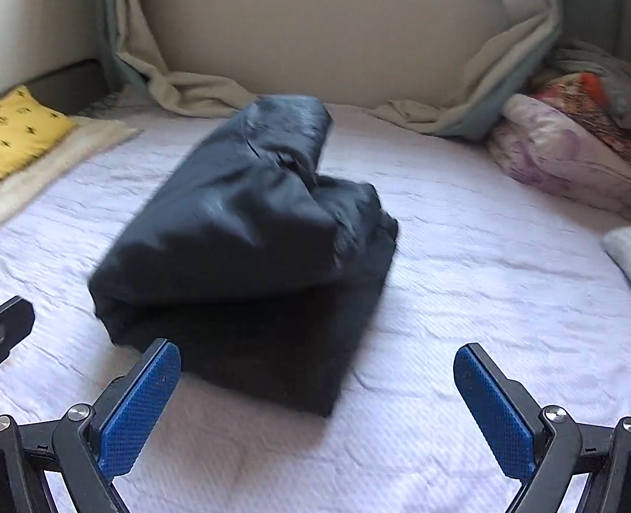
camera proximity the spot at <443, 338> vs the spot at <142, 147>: spot at <443, 338>
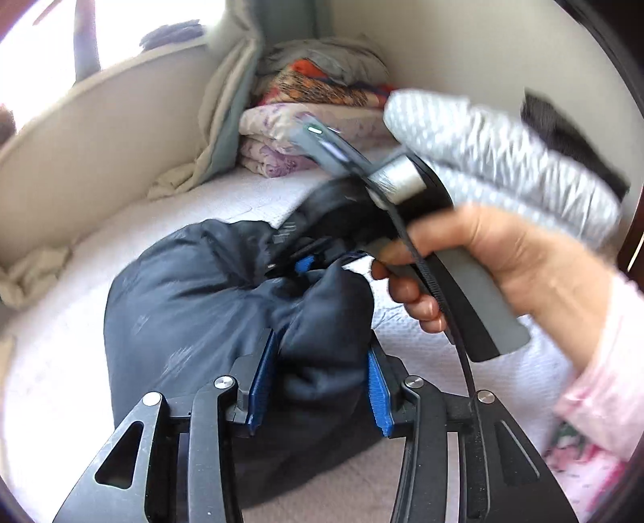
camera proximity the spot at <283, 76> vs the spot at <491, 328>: spot at <491, 328>
